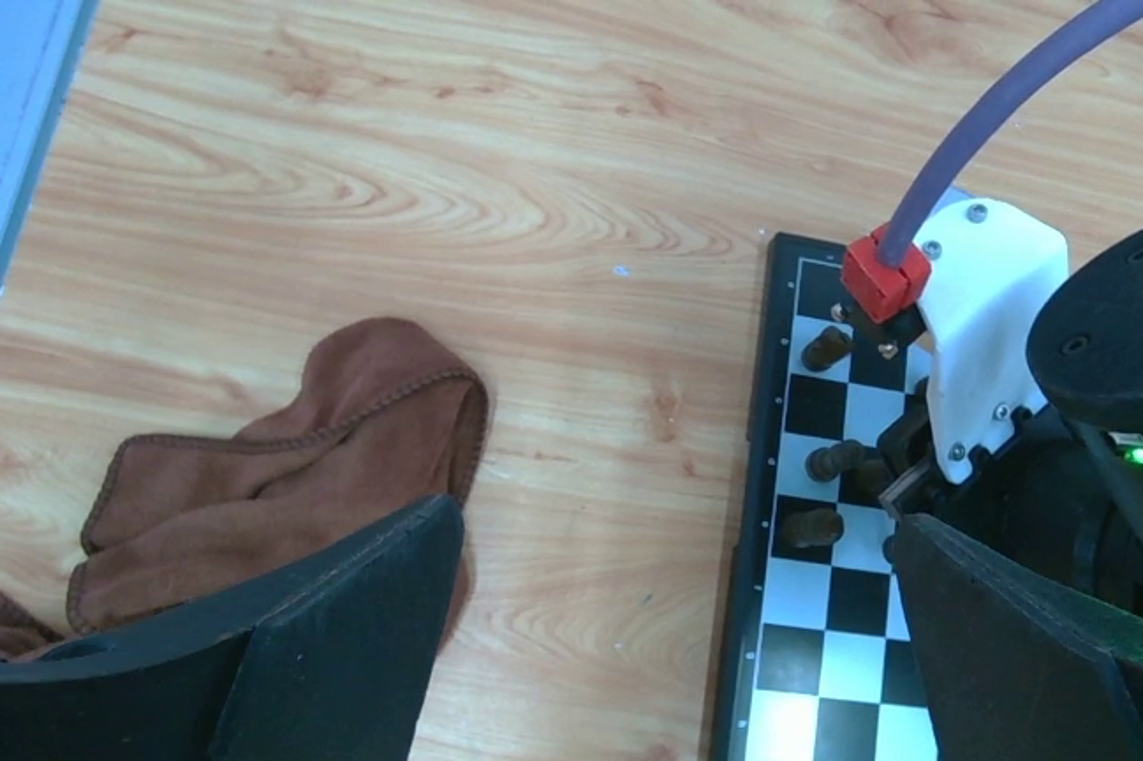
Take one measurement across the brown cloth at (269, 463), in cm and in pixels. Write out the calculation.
True span ≈ 18.7 cm
Endpoints: (83, 530), (484, 386)
Span in the image = √((484 − 83)² + (530 − 386)²) = 426 px
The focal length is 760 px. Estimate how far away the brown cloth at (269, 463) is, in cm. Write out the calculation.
Depth = focal length × true span / span in the image = 760 × 18.7 / 426 = 33.4 cm
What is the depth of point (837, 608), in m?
0.375
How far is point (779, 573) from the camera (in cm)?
37.3
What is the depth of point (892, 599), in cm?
38.0
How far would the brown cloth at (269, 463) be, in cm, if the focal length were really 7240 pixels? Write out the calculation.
Depth = focal length × true span / span in the image = 7240 × 18.7 / 426 = 317.8 cm
